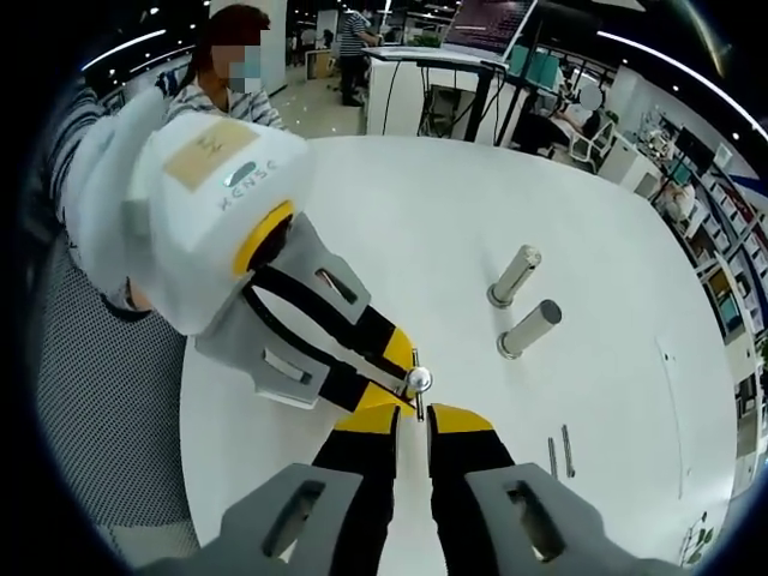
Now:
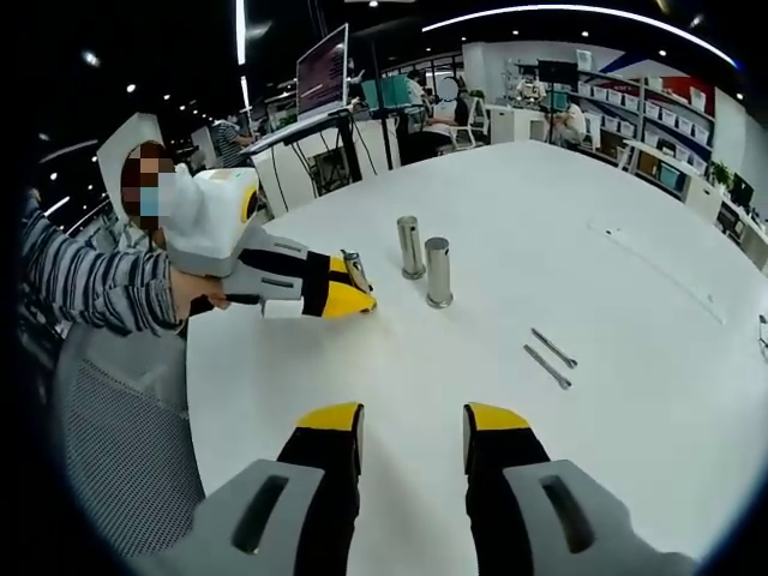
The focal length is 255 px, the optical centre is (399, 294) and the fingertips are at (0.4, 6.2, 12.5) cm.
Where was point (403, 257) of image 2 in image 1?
[501, 279]
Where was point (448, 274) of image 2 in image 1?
[536, 338]
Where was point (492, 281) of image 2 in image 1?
[560, 353]
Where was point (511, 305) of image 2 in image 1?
[562, 390]
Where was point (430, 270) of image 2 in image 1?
[523, 321]
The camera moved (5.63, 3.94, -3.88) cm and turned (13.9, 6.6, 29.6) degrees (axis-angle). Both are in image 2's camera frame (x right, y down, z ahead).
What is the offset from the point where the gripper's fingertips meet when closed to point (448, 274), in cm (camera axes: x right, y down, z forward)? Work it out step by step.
Same point in image 1: (536, 338)
Lens distortion: too large to triangulate
Estimated depth ≈ 21.3 cm
Right of the camera = (x − centre x) × depth ÷ focal length = (448 − 399) × 21.3 ÷ 255 = 4.1 cm
Down from the camera = (y − centre y) × depth ÷ focal length = (274 − 294) × 21.3 ÷ 255 = -1.7 cm
From the fingertips = (right, down, depth) − fingertips = (4.1, -1.7, 21.3) − (0.4, 6.2, 12.5) = (3.7, -7.9, 8.8) cm
Between the fingers? no
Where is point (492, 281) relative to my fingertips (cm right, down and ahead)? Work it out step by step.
Same point in image 1: (560, 353)
Lens distortion: too large to triangulate
Estimated depth ≈ 24.8 cm
Right of the camera ≈ 9.5 cm
Down from the camera ≈ -1.3 cm
From the fingertips = (right, down, depth) − fingertips = (9.5, -1.3, 24.8) − (0.4, 6.2, 12.5) = (9.1, -7.5, 12.3) cm
Between the fingers? no
